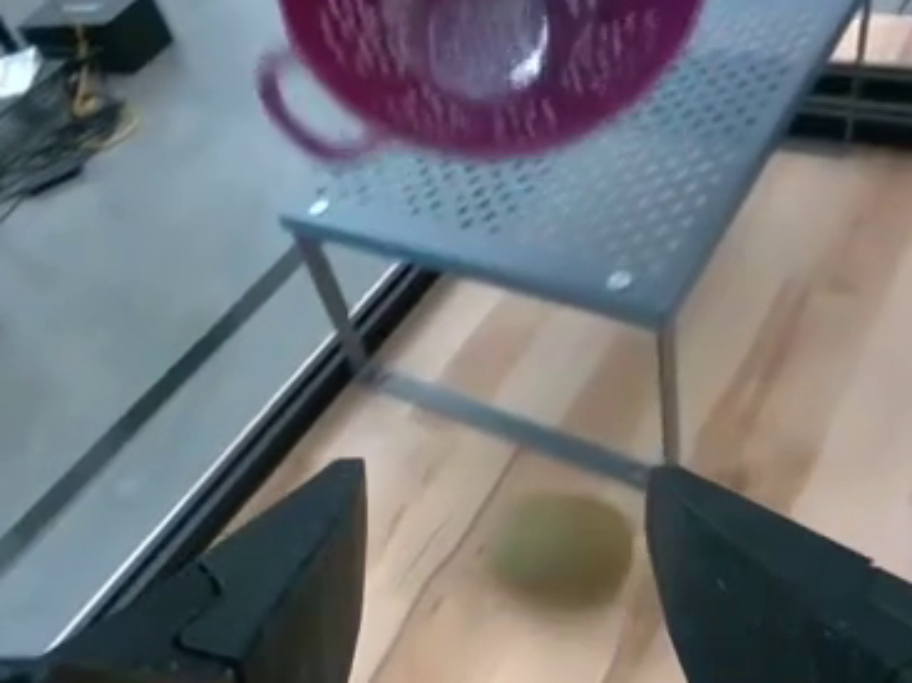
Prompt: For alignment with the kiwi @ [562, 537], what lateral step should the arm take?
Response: 4.7 centimeters right

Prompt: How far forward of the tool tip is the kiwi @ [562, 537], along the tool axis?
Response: roughly 21.8 centimeters

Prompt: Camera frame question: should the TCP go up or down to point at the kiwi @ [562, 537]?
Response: down

